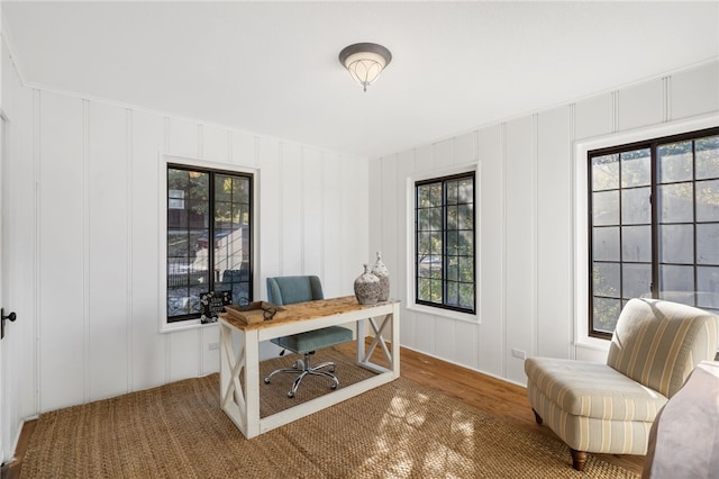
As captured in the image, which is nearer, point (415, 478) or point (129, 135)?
point (415, 478)

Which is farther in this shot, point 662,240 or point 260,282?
point 260,282

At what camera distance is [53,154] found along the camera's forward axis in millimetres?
2695

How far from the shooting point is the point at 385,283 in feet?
10.6

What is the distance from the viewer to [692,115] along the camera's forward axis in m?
2.38

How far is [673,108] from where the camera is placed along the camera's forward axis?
96.8 inches

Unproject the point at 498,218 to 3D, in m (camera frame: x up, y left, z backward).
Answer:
(0.21, -1.40, -3.46)

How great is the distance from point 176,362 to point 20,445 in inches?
45.4

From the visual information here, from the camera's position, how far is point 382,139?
407cm

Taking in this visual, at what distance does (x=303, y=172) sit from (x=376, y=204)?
3.78 ft

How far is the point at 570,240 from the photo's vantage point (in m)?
2.95

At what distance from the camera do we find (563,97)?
2848mm

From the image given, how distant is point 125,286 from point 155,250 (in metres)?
0.39

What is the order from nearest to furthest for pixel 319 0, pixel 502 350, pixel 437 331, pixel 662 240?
pixel 319 0
pixel 662 240
pixel 502 350
pixel 437 331

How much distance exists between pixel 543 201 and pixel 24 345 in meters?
4.34

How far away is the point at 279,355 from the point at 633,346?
3.27 meters

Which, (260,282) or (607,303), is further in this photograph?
(260,282)

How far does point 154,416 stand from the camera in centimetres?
262

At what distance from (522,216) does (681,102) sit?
1334mm

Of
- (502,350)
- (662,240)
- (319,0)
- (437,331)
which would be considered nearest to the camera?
(319,0)

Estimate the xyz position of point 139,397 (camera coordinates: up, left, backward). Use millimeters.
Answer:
(-1345, 1872, -2926)

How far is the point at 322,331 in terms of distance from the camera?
3125 millimetres

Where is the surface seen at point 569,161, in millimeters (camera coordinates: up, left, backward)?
(672, -1804, -2955)
